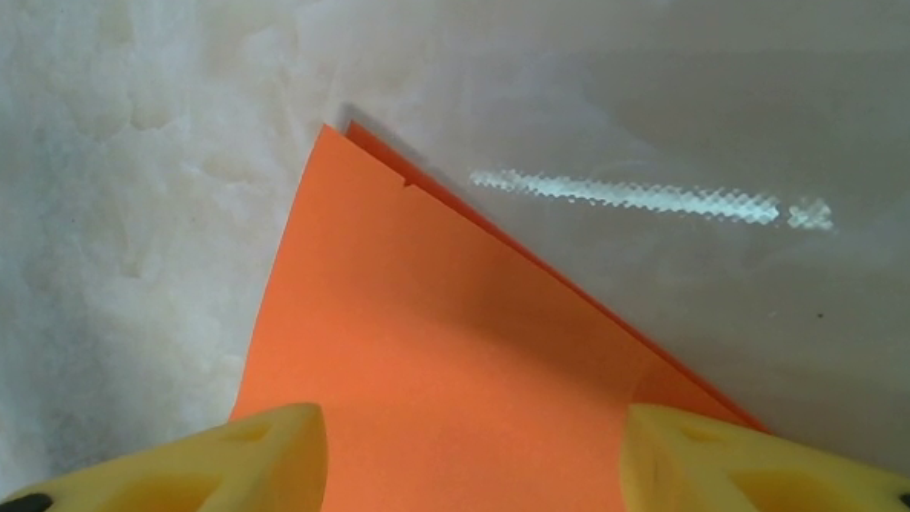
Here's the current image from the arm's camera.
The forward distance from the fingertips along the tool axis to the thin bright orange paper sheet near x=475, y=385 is sixteen millimetres.
